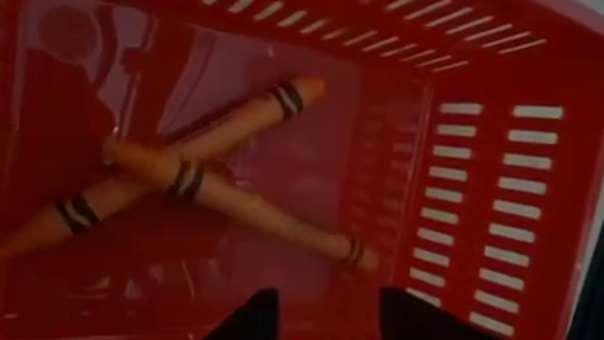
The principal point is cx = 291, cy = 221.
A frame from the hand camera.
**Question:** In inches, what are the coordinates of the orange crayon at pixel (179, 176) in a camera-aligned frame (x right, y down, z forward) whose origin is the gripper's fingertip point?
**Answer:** [-1.5, -1.2, 0.7]

